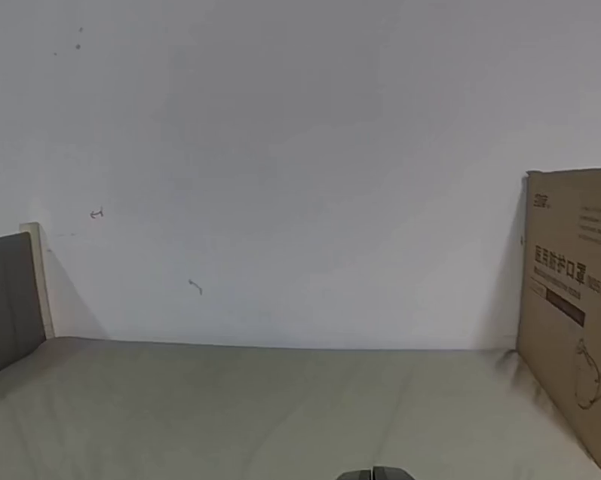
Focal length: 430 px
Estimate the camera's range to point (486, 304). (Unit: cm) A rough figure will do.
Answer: 110 cm, roughly.
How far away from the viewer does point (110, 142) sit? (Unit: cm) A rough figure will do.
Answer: The camera is 124 cm from point (110, 142).
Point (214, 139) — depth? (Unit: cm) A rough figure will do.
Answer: It's about 118 cm away.
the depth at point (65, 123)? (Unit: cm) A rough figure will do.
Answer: Point (65, 123) sits about 126 cm away.
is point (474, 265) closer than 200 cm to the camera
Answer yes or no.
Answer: Yes.
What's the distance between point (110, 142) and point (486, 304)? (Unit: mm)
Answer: Straight line: 1207 mm.
